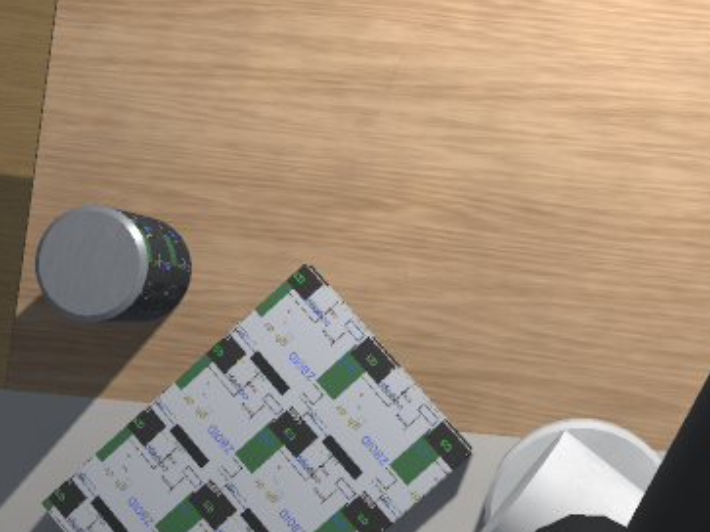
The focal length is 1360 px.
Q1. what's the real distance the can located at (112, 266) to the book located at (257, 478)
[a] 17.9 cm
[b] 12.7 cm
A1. [a]

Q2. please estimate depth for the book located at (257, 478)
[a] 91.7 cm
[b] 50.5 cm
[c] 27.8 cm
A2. [a]

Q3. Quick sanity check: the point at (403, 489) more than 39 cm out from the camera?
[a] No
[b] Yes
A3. [b]

